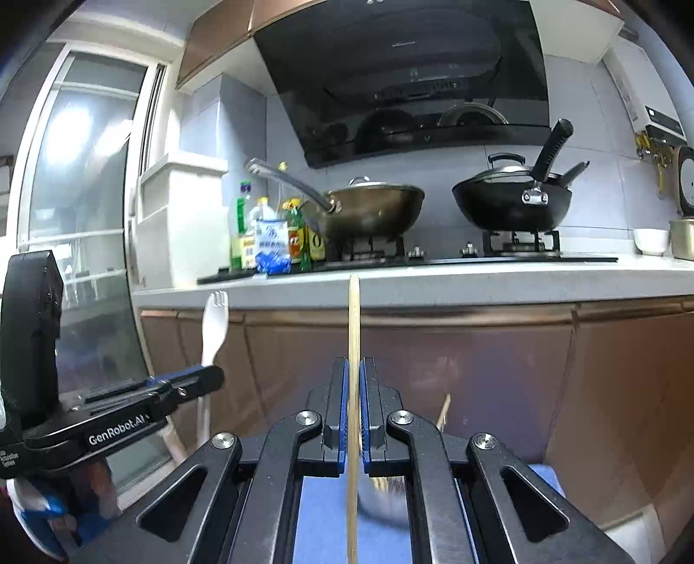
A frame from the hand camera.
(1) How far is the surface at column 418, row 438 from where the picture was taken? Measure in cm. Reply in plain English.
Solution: In camera coordinates, the surface at column 418, row 438 has a depth of 6.8 centimetres.
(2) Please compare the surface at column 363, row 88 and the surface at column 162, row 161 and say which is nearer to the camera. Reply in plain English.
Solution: For the surface at column 363, row 88 versus the surface at column 162, row 161, closer to the camera is the surface at column 162, row 161.
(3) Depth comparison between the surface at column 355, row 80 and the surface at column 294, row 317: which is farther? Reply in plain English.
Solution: From the camera's viewpoint, the farther of the surface at column 355, row 80 and the surface at column 294, row 317 is the surface at column 355, row 80.
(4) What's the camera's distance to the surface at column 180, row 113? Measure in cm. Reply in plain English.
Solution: The surface at column 180, row 113 lies at roughly 76.9 centimetres from the camera.
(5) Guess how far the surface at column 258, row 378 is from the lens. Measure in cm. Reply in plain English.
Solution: The distance from the camera to the surface at column 258, row 378 is 49.3 centimetres.
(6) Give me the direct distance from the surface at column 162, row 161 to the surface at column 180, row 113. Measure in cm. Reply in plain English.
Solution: Measured in 3D, the distance from the surface at column 162, row 161 to the surface at column 180, row 113 is 55.5 centimetres.
